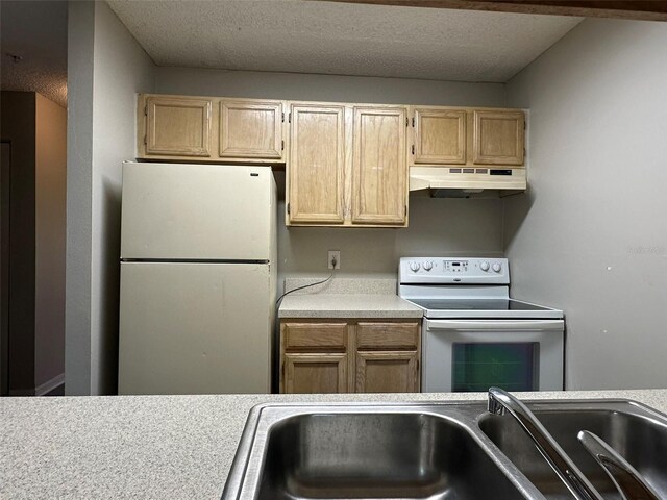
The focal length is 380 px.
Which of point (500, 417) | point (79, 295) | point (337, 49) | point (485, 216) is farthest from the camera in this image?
point (485, 216)

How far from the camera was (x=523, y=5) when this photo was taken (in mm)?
452

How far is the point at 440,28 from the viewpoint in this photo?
2076 millimetres

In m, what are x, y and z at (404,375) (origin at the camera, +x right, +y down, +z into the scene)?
(0.40, 0.70, 2.14)

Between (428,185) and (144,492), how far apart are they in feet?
7.00

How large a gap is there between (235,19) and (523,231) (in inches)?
84.4

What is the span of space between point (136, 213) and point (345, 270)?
1392 millimetres

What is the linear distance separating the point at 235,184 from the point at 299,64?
43.6 inches

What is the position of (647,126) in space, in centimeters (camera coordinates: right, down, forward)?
(128, -50, 157)

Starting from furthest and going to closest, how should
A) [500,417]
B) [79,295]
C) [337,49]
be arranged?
[337,49], [79,295], [500,417]

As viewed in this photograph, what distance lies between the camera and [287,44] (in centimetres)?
228

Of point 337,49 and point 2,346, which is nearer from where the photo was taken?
point 337,49

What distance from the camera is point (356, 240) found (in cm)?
273

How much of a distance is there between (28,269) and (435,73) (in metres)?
3.43

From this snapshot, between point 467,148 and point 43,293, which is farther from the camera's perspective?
point 43,293

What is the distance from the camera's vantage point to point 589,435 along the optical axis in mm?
590

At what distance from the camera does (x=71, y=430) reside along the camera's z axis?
0.69 m

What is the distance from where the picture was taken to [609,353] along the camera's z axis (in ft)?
5.82

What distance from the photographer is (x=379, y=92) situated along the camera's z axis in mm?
2717

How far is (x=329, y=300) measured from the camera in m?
2.46

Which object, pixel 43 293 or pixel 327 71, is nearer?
pixel 327 71

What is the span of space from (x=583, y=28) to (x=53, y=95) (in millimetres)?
3723

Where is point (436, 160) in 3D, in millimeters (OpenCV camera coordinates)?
(653, -567, 2439)
